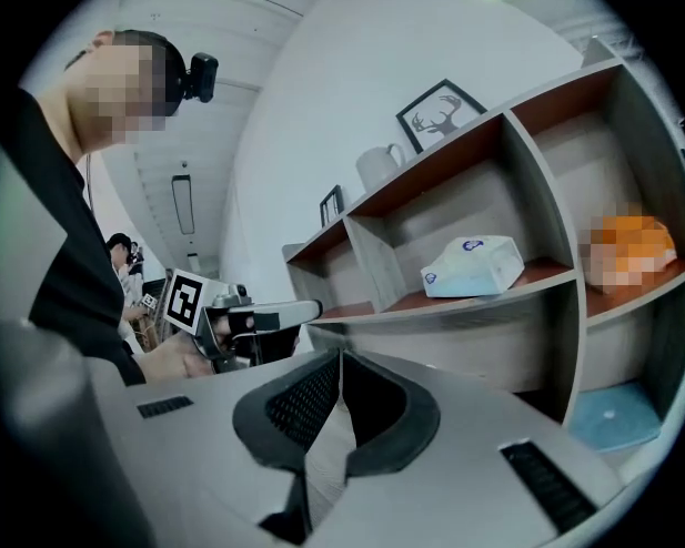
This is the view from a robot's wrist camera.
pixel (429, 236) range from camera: 13.3 in
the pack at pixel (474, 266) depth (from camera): 7.0 in
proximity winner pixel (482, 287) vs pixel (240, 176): pixel (482, 287)
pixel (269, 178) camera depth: 33.4 in
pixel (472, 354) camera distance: 11.9 in
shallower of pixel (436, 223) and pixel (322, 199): pixel (436, 223)
